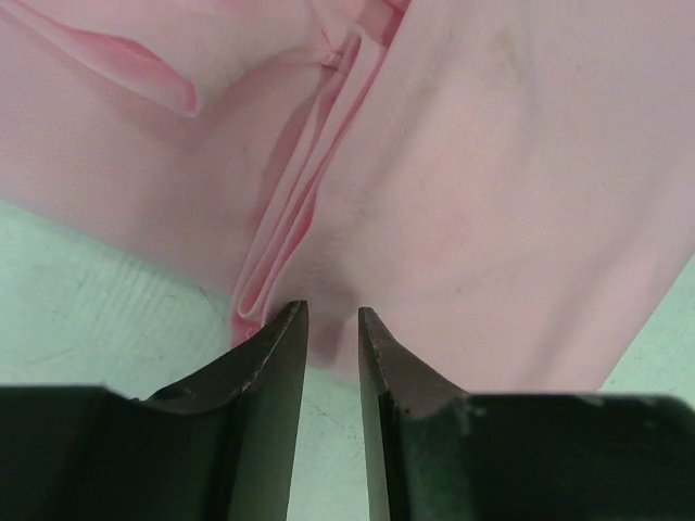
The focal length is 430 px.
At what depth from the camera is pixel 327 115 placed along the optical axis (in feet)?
0.451

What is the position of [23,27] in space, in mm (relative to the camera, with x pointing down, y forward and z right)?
(-64, 113, -86)

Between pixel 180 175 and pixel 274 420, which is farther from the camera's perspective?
pixel 180 175

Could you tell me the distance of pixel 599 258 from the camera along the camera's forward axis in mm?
186

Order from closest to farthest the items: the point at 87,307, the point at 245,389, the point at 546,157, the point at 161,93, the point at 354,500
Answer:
the point at 245,389 → the point at 161,93 → the point at 87,307 → the point at 546,157 → the point at 354,500

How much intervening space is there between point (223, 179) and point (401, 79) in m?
0.065

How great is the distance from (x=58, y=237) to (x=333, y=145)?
93mm

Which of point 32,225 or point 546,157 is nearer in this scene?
point 32,225

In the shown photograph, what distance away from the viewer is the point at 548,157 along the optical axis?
0.166 meters

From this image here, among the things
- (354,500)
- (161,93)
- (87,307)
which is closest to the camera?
(161,93)

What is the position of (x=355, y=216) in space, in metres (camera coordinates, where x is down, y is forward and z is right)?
(-0.017, 0.148, 0.004)

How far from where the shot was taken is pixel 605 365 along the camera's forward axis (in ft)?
0.689

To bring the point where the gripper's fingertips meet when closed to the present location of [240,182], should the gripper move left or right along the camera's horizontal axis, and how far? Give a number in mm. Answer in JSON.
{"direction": "left", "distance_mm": 29}

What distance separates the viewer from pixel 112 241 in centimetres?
13.8

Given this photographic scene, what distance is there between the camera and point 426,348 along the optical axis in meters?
0.177

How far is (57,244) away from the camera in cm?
13.6

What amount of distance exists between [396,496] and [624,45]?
0.179 m

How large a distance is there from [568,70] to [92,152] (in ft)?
0.542

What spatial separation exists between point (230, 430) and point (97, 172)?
4.11 inches

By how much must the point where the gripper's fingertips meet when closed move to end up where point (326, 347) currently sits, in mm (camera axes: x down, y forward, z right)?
(15, 16, -2)

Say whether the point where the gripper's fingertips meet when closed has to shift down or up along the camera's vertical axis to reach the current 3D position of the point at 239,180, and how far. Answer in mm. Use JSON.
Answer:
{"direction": "up", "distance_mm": 45}

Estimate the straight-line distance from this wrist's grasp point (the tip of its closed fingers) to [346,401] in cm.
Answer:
5.3

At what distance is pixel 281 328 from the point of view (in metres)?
0.116

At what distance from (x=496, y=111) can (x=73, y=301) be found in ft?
0.529

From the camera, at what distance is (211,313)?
6.12 inches

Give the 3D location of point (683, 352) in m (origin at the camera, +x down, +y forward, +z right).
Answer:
(0.047, 0.230, 0.184)

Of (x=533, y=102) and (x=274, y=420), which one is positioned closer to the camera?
(x=274, y=420)
